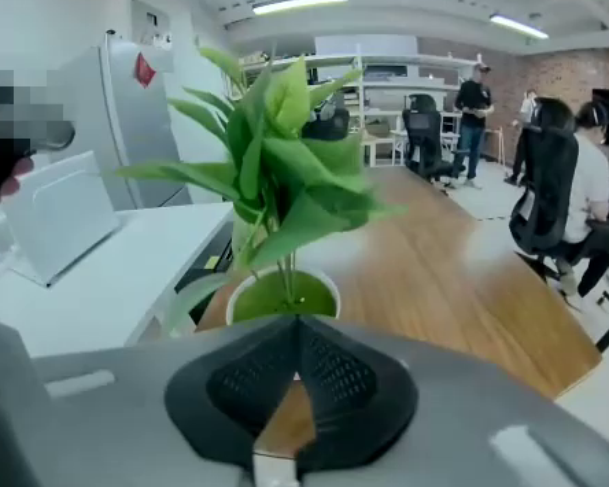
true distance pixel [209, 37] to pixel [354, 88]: 2.168 metres.
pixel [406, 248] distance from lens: 0.420 metres.
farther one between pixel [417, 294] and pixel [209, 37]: Pixel [209, 37].
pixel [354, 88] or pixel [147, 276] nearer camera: Pixel [147, 276].
